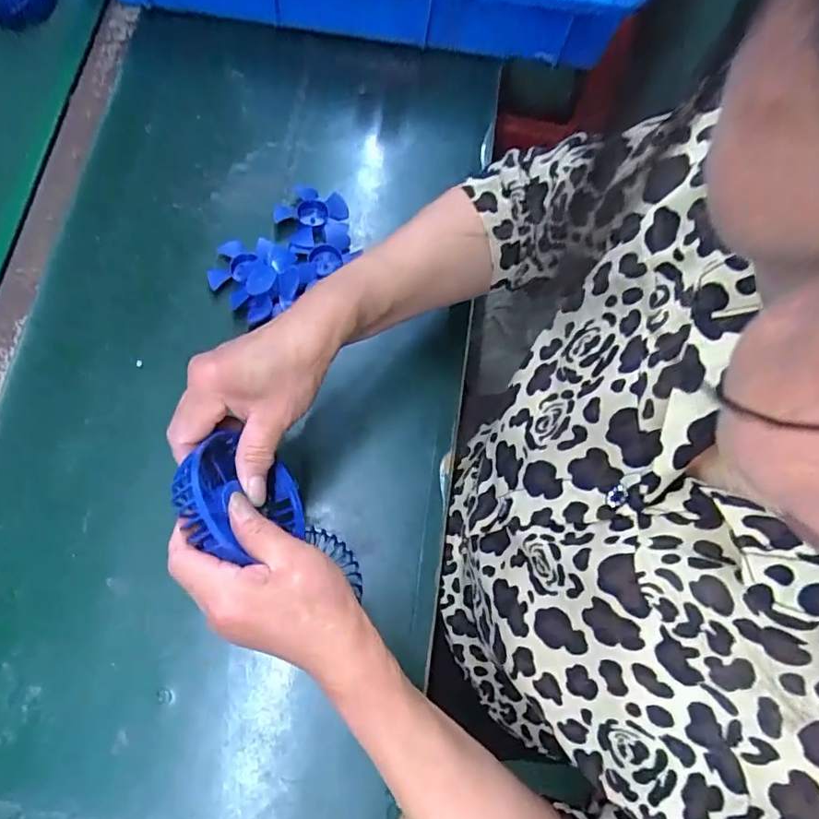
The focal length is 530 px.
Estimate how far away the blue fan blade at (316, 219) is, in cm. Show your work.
Edge pixels: (273, 219), (348, 219)
Physical size ~ 7.3 cm
Size in the image = 348 - 273 = 75 px
Distance from the camera = focal length * physical size / size in the image = 530 * 7.3 / 75 = 51.6 cm
